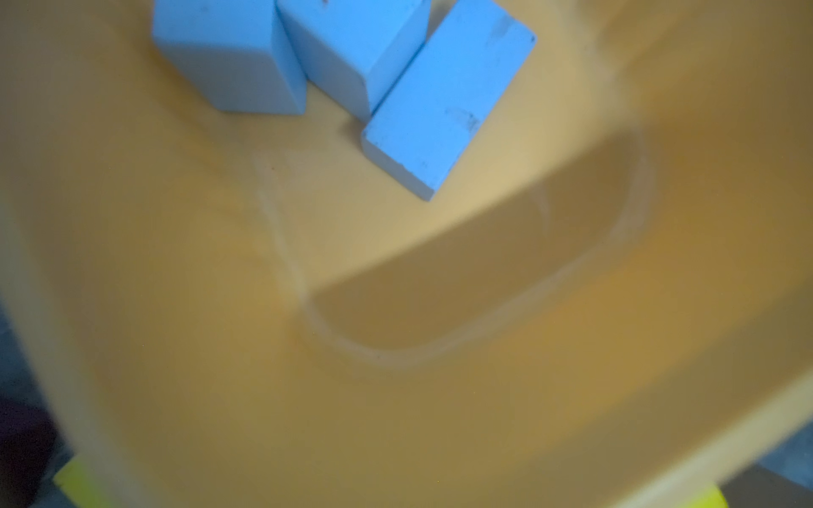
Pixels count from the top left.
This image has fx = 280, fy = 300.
Query: Can you tell how far the blue brick at (357, 41) is from the camera? Answer in a sentence.
Result: The camera is separated from the blue brick at (357, 41) by 7.3 centimeters.
Query: How far off are the gripper fingertips from the light-blue block at (433, 111)? Answer in a sentence.
Result: The light-blue block at (433, 111) is located 9.3 centimeters from the end effector's fingertips.
Query: You're looking through the wrist camera. How would you move to aim straight at the blue brick at (357, 41)? Answer in a sentence.
Result: The in-plane displacement between the gripper axis and the blue brick at (357, 41) amounts to 1.2 centimeters to the left and 10.1 centimeters up.
